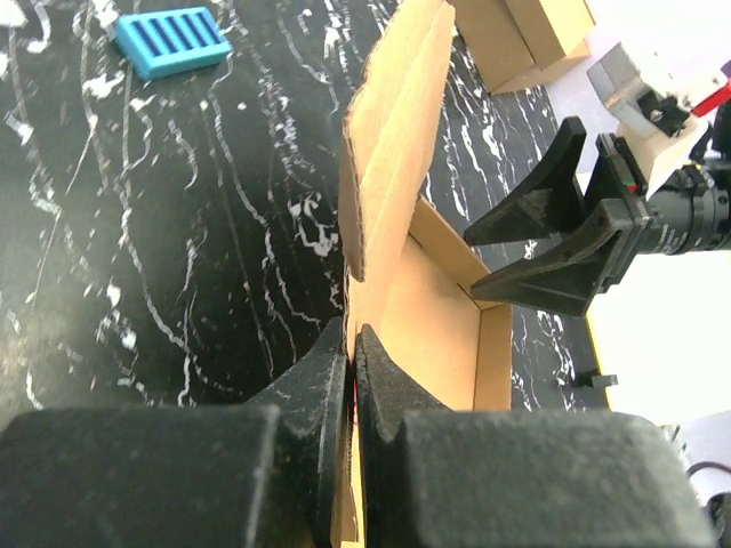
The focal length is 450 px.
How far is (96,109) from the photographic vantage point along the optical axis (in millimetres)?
223

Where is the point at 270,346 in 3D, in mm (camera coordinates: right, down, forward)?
(-50, 39, 255)

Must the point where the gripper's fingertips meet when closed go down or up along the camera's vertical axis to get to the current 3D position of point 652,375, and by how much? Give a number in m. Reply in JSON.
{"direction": "down", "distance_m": 0.091}

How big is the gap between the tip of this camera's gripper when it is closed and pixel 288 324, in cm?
12.5

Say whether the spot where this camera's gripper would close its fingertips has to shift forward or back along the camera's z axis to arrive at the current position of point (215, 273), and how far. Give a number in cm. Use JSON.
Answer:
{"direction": "forward", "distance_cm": 9.5}

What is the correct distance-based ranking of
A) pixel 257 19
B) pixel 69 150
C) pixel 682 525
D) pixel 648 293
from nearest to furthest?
pixel 682 525
pixel 69 150
pixel 257 19
pixel 648 293

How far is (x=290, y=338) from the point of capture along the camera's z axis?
265 mm

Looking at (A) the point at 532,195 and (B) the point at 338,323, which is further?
(A) the point at 532,195

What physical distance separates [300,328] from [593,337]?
382 millimetres

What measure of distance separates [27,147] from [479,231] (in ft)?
0.98

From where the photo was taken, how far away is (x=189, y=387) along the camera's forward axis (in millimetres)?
219

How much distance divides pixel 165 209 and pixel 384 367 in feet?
0.59

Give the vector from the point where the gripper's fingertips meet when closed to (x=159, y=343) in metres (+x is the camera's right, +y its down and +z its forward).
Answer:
(-0.094, 0.013, 0.066)

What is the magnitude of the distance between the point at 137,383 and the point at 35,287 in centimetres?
5.9

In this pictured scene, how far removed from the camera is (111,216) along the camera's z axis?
0.21 meters

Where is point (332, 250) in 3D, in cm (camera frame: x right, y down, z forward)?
(-1.7, -1.8, 30.6)

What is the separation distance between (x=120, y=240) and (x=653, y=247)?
322 millimetres

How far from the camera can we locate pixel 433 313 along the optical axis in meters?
0.36

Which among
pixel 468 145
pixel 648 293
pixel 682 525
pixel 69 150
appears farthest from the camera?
pixel 648 293

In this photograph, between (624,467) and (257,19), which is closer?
(624,467)

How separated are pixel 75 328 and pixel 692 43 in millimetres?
777

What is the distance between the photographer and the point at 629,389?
491 mm

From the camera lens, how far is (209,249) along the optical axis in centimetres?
24.5

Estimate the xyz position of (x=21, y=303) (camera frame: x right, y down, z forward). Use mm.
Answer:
(-139, 11, 183)

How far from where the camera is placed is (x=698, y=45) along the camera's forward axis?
0.59 meters

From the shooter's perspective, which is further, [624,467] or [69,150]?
[69,150]

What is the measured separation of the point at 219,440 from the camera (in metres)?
0.03
